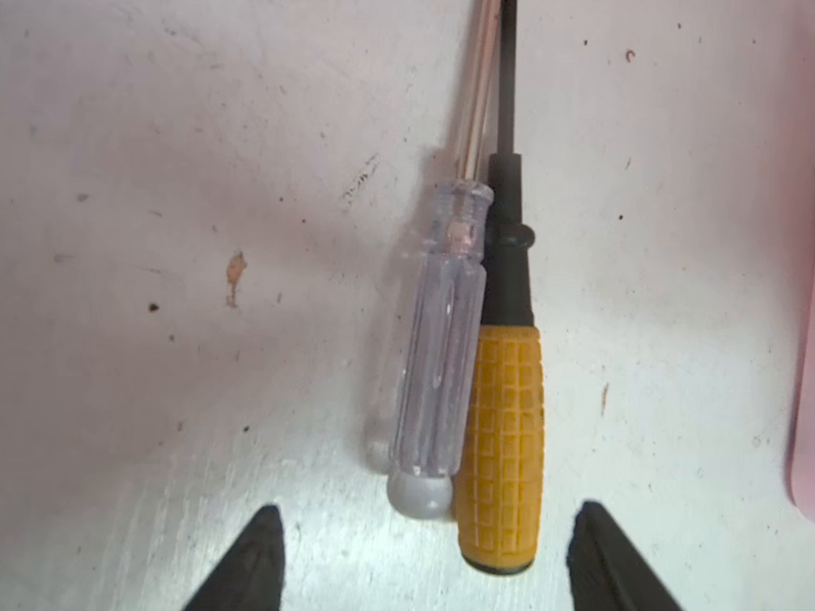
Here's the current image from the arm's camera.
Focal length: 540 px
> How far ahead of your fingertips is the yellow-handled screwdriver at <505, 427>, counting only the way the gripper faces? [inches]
1.4 in.
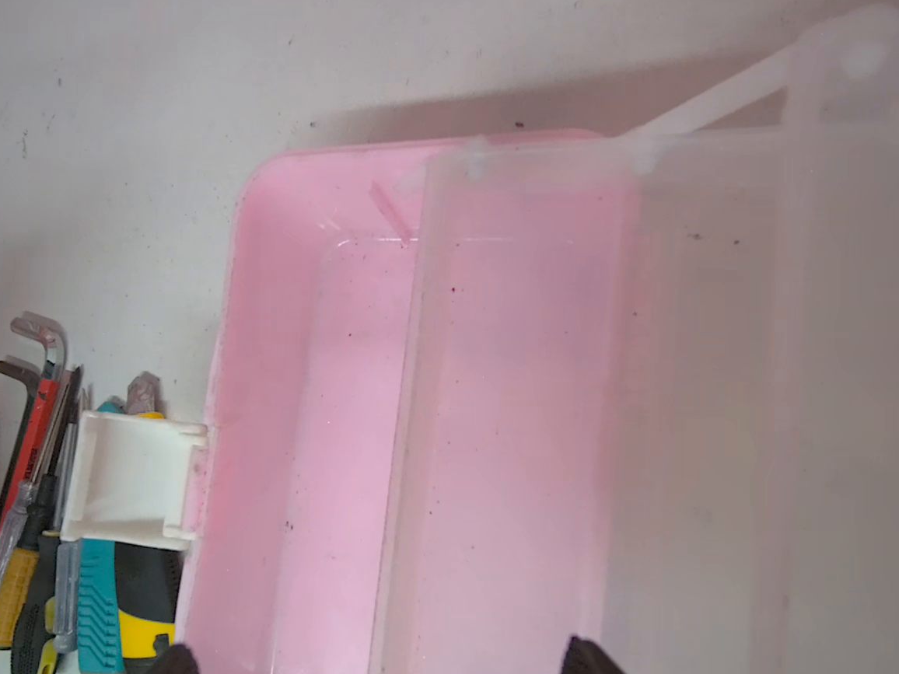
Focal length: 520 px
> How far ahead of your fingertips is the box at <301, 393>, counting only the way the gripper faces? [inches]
7.1 in.
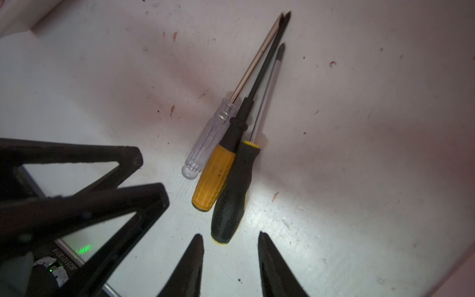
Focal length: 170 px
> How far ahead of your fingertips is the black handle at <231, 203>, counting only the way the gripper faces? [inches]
1.5 in.
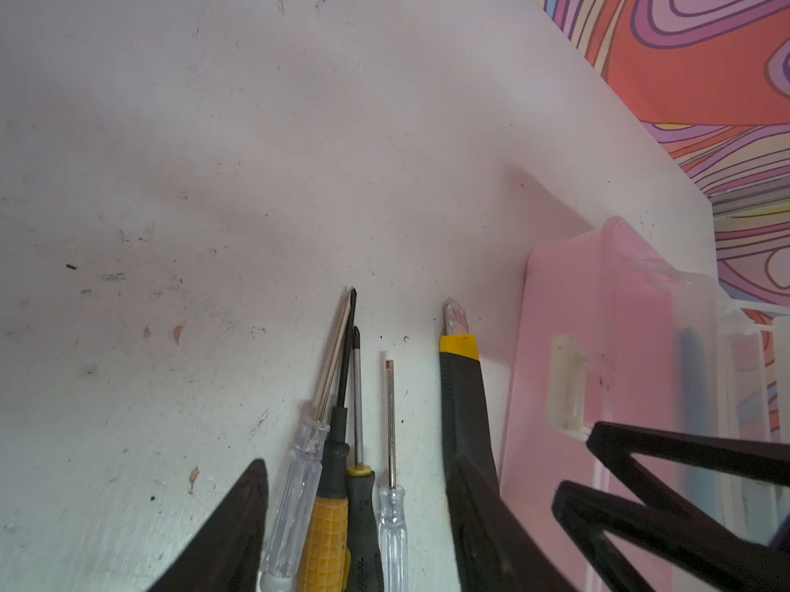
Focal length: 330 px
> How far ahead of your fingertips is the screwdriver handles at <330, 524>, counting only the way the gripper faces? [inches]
1.5 in.
